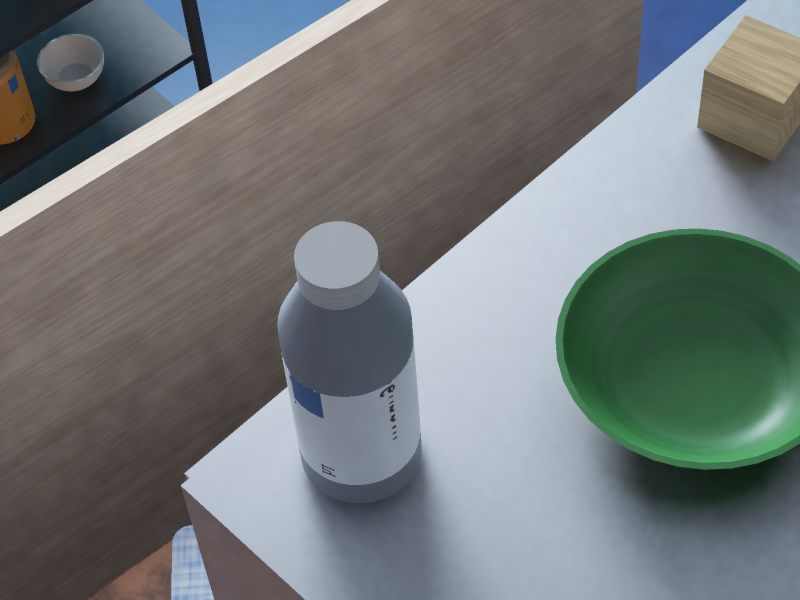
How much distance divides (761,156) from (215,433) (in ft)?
3.190

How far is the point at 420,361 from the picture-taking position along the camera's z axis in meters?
0.790

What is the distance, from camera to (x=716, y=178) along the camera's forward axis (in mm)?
840

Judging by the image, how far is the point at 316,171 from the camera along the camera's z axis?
1567 mm

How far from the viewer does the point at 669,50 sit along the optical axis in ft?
8.373

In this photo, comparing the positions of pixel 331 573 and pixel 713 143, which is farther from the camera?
pixel 713 143

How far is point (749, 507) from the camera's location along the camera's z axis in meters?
0.741

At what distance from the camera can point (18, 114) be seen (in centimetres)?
222.0

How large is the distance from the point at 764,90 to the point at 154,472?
1007mm

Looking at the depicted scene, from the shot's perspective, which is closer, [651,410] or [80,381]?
[651,410]

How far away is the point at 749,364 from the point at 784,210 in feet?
0.291

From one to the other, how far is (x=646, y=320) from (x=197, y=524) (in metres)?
0.210

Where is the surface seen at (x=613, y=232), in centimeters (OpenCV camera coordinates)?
(9.6, -3.0, 82.5)

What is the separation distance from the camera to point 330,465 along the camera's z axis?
73.1 cm

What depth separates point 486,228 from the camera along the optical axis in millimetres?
830

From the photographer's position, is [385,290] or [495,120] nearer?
[385,290]

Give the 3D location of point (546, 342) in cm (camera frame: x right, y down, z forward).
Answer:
(6.3, 1.8, 79.3)

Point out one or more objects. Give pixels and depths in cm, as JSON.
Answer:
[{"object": "block", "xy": [753, 89], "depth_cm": 81.8}]
